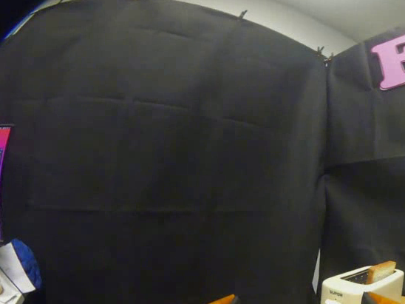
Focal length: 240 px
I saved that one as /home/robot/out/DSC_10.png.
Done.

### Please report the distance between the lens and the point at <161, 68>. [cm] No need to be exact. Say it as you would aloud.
Eighty-eight centimetres

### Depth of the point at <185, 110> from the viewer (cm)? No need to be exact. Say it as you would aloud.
Eighty-five centimetres

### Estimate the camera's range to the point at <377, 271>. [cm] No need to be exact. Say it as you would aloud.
Thirty-three centimetres

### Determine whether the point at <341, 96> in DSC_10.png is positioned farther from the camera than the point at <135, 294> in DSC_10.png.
Yes

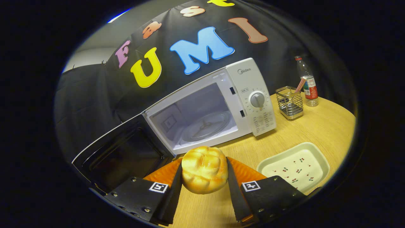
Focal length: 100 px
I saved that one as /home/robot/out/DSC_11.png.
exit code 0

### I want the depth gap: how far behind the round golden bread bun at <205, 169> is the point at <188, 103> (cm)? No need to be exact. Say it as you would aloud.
Forty-seven centimetres

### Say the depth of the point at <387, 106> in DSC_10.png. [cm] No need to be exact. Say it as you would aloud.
Seventy-three centimetres

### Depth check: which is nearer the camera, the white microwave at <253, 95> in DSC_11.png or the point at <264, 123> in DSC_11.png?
The white microwave at <253, 95> in DSC_11.png

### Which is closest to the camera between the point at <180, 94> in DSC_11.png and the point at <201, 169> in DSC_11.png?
The point at <201, 169> in DSC_11.png

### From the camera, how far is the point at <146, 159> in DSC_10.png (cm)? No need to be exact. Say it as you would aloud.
Seventy-seven centimetres

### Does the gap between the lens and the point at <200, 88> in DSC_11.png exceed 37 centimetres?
No

